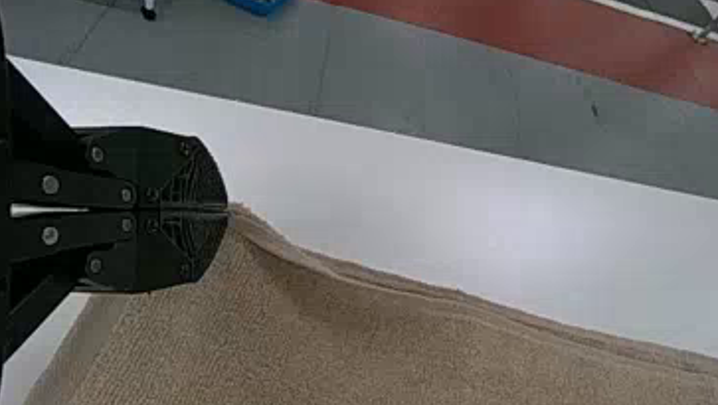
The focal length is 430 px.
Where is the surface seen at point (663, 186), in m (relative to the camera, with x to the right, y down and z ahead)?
(1.262, -0.066, 1.728)

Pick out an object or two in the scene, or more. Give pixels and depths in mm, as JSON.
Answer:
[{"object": "towel", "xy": [376, 368], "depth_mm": 267}]

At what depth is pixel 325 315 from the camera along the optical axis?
27.6 cm

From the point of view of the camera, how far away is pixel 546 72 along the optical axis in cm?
201.7

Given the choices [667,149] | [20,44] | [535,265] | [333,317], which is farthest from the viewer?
[667,149]

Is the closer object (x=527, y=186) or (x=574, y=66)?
(x=527, y=186)

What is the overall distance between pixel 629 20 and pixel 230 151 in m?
3.08

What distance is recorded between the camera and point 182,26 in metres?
1.59

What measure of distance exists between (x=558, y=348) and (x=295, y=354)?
18.5 cm

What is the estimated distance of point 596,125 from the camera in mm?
1864

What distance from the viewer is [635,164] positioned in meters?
1.76

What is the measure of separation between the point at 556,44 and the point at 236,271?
2.39m

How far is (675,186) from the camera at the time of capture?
5.729ft

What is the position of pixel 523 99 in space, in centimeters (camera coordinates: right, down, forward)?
(71.2, -44.7, 184.3)

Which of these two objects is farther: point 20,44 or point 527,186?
point 20,44

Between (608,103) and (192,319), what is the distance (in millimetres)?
2219

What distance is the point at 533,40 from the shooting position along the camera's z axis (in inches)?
85.40

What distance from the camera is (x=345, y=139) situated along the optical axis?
361 millimetres
